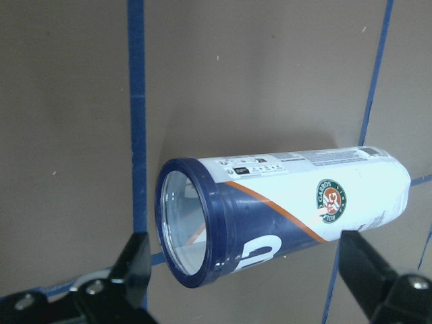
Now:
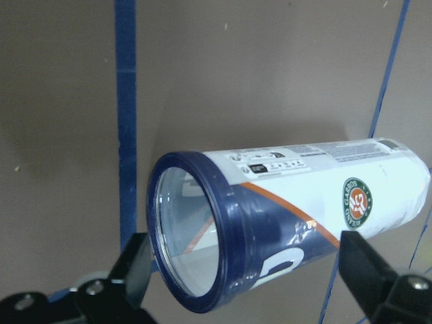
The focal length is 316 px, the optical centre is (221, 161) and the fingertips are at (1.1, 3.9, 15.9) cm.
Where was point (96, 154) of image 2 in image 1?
[113, 162]
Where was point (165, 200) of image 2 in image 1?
[170, 199]
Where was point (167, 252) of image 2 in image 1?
[170, 243]
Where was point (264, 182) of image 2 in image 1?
[245, 181]
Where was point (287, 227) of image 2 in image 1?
[265, 218]
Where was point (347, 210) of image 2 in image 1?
[321, 206]
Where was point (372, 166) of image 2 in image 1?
[347, 169]
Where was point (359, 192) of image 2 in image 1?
[333, 191]
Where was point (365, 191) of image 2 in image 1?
[339, 190]
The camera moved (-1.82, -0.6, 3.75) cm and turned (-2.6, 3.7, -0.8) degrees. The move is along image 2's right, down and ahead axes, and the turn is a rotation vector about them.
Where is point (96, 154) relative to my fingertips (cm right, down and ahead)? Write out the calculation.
Same point in image 1: (113, 162)
Lens distortion: small
Corrected for the turn = (113, 162) rotated by (2.6, -3.7, 0.8) degrees = (90, 146)
Disparity in y = 146 - 154 = -8 px, too small to triangulate
Estimated depth: about 15.6 cm
Right of the camera = (x - centre x) * depth / focal length = (96 - 221) * 15.6 / 316 = -6.2 cm
Down from the camera = (y - centre y) * depth / focal length = (154 - 161) * 15.6 / 316 = -0.3 cm
From the fingertips = (right, down, depth) - fingertips = (-6.2, -0.3, 15.6) - (1.1, 3.9, 15.9) = (-7.3, -4.2, -0.3) cm
Between the fingers? no
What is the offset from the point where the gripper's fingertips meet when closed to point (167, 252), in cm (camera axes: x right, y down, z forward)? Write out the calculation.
Same point in image 1: (170, 243)
Lens distortion: small
Corrected for the turn = (170, 243) rotated by (2.6, -3.7, 0.8) degrees = (148, 228)
Disparity in y = 228 - 252 = -24 px
Pixels from centre = 228 - 161 = 67 px
Depth = (focal length * move down - pixels from centre * move ahead) / disparity = (316 * (-0.6) - 67 * 3.75) / (-24) = (-189.6 - 251.25) / (-24) = -440.85 / (-24) = 18.4 cm
Right of the camera = (x - centre x) * depth / focal length = (167 - 221) * 18.4 / 316 = -3.1 cm
Down from the camera = (y - centre y) * depth / focal length = (252 - 161) * 18.4 / 316 = 5.3 cm
From the fingertips = (right, down, depth) - fingertips = (-3.1, 5.3, 18.4) - (1.1, 3.9, 15.9) = (-4.2, 1.4, 2.5) cm
Between the fingers? no
